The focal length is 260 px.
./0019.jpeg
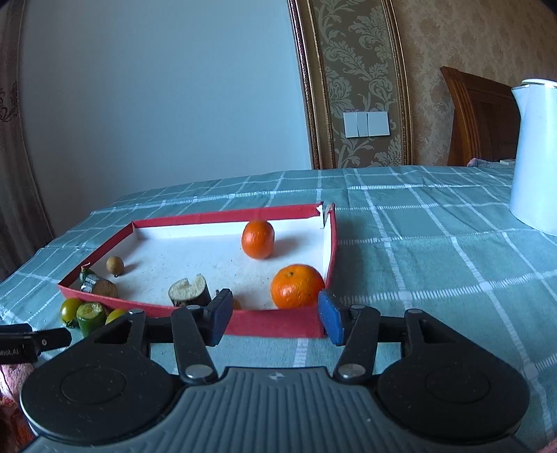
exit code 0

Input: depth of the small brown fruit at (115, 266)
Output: About 28.8 cm.
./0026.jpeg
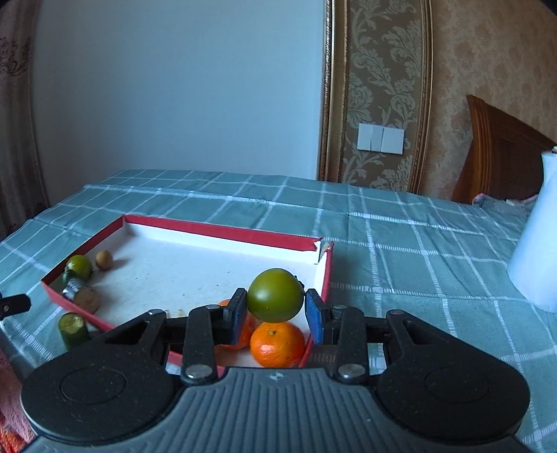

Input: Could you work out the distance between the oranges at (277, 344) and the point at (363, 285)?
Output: About 15.0 cm, straight-line.
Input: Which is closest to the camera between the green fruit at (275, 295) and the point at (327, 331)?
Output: The point at (327, 331) is nearer the lens.
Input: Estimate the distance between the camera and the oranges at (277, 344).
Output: 18.0 cm, roughly.
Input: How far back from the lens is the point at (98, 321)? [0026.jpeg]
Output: Roughly 18.2 cm from the viewpoint.
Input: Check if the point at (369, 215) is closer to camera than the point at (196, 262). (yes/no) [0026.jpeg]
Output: No.
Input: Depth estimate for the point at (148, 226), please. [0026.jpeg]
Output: It's roughly 35.8 cm from the lens.
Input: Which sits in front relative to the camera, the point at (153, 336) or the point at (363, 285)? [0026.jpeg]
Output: The point at (153, 336) is nearer.
